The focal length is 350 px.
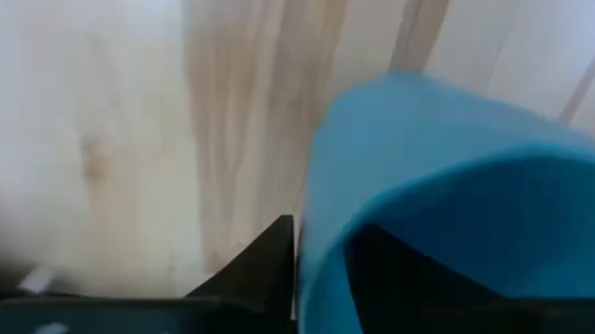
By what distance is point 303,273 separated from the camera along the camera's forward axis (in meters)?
0.083

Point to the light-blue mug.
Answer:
(455, 208)

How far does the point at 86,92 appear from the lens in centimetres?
14.8

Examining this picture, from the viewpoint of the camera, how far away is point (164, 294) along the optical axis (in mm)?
202

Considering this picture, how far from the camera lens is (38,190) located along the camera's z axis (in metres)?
0.168

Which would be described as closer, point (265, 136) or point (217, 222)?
point (265, 136)

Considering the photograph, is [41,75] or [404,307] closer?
[404,307]

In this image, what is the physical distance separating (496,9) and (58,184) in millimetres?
209

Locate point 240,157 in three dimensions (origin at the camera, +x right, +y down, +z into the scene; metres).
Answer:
(-0.027, -0.004, 0.164)

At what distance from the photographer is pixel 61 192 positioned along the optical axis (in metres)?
0.169

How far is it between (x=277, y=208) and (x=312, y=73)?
6.9cm

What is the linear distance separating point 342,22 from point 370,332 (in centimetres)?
11.1

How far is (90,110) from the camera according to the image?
151 mm

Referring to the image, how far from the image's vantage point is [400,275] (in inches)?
2.63

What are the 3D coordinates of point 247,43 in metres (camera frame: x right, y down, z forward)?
(-0.020, -0.050, 0.141)

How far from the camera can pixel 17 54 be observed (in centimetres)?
14.0
